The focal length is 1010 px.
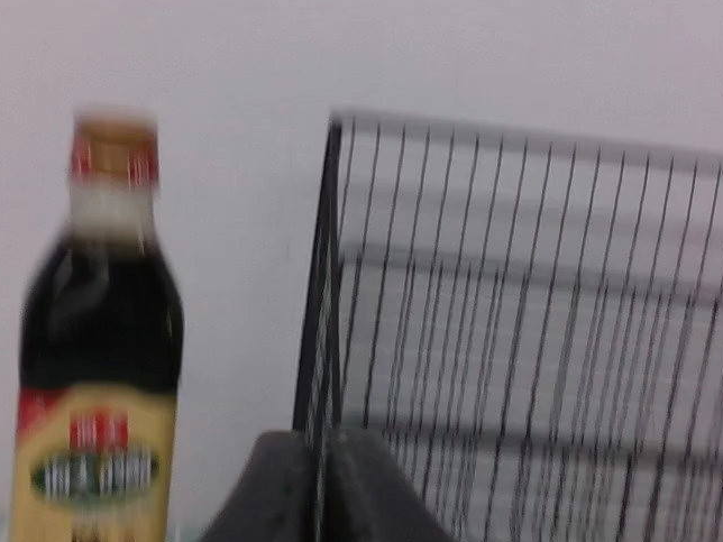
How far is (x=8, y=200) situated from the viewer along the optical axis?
0.528 metres

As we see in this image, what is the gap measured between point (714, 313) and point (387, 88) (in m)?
0.230

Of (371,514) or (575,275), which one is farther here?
(575,275)

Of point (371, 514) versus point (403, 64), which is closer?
point (371, 514)

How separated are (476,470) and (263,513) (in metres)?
0.519

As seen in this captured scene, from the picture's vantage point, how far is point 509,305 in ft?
1.909

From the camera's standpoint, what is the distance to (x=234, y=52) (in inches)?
20.58

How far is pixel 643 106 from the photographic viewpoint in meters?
0.561

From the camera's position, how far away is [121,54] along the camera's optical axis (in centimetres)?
51.5

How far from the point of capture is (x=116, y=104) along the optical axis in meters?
0.522

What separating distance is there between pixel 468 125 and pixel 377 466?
1.513ft

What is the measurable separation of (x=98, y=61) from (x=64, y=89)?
0.075 ft

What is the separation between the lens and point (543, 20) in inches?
21.27

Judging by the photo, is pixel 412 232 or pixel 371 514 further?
pixel 412 232

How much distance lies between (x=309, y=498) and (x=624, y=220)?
50.7 cm

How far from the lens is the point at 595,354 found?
0.598 meters

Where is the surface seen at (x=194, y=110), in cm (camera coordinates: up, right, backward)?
(8.5, -8.8, -52.9)

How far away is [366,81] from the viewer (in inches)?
21.15

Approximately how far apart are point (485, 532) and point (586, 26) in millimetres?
288

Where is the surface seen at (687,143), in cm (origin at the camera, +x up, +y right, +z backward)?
(7.1, 17.9, -57.1)

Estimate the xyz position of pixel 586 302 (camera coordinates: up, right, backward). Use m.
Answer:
(-0.018, 0.128, -0.589)
